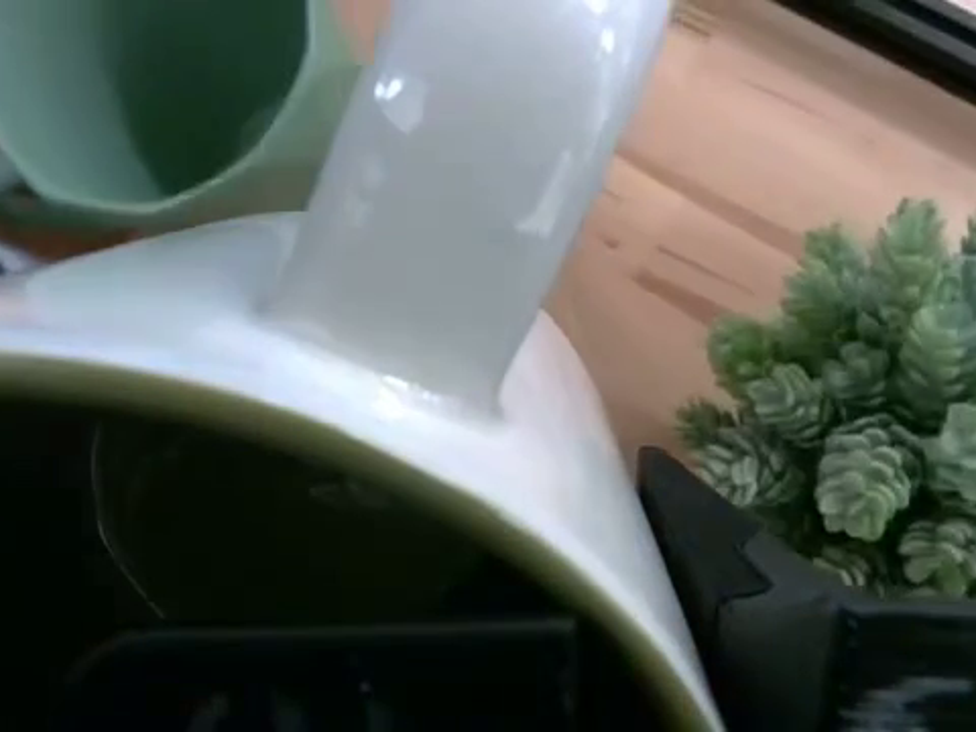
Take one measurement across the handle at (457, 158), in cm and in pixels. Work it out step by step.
True size ≈ 3.1 cm
Edge pixels: (346, 112), (586, 212)
Size in the image = √((586 − 346)² + (212 − 112)²) = 260 px
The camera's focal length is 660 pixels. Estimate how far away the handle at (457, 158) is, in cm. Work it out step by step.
Depth = focal length × true size ÷ size in the image = 660 × 3.1 ÷ 260 = 7.9 cm
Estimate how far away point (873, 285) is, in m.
0.17
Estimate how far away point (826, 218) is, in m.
0.28
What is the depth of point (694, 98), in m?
0.29
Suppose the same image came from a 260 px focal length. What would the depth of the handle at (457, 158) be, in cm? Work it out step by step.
Depth = focal length × true size ÷ size in the image = 260 × 3.1 ÷ 260 = 3.1 cm
